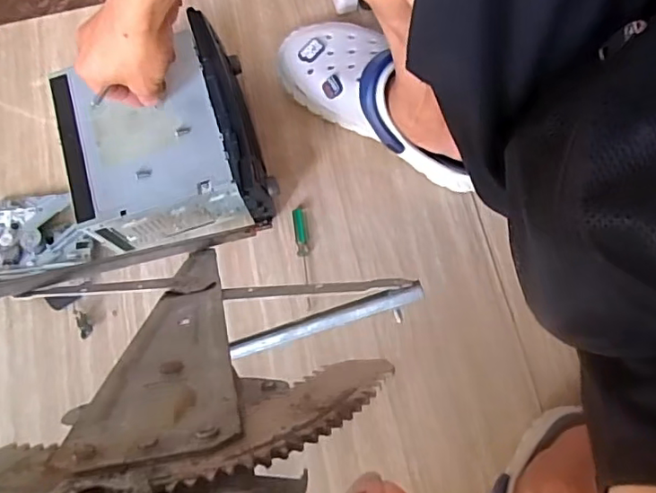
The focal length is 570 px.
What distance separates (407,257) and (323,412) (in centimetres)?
44.3

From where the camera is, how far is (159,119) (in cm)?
53.2

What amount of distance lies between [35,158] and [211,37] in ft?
0.855

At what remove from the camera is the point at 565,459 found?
48.3 centimetres

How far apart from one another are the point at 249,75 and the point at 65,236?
0.927ft

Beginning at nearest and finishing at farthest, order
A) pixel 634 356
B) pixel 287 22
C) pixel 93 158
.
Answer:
pixel 634 356 < pixel 93 158 < pixel 287 22

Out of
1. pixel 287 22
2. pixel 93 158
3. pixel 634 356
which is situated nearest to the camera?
pixel 634 356

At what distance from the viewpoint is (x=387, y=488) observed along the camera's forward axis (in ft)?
0.463

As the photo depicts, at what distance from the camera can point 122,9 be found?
388 mm

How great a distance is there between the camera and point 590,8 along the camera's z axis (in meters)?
0.352

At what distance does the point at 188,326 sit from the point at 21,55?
0.525m

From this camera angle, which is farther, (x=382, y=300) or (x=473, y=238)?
(x=473, y=238)

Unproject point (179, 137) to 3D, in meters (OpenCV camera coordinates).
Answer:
(-0.143, -0.104, 0.531)

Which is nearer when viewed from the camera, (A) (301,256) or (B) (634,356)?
(B) (634,356)

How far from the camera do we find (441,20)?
36.7cm

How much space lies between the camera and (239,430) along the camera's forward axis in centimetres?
19.7

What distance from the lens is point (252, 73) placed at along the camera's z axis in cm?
67.5

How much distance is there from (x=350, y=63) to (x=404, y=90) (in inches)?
3.68

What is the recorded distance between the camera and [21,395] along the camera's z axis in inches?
21.70

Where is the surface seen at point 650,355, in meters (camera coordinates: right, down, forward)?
(0.190, 0.064, 0.347)

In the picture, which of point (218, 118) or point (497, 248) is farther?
point (497, 248)

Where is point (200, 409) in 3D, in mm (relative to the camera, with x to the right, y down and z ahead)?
(-49, 62, 215)

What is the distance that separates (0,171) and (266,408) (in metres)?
0.558
